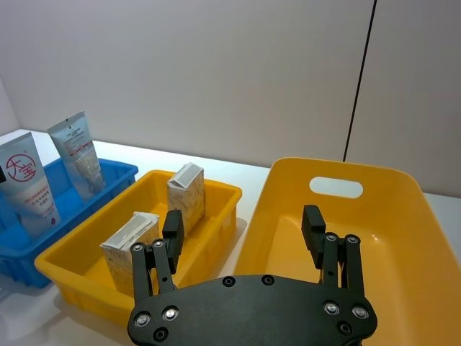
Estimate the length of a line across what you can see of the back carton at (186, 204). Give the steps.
Actual size ≈ 10.7 cm
Edge pixels: (185, 164), (188, 232)
Apparent size = √((188 − 185)² + (232 − 164)²) = 68 px
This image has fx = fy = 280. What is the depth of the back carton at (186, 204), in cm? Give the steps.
Distance = focal length × actual size / apparent size = 280 × 10.7 / 68 = 44.1 cm
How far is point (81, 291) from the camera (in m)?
0.296
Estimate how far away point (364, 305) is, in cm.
10.9
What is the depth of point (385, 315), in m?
0.341
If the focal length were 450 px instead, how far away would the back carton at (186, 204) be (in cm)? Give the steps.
Distance = focal length × actual size / apparent size = 450 × 10.7 / 68 = 70.8 cm
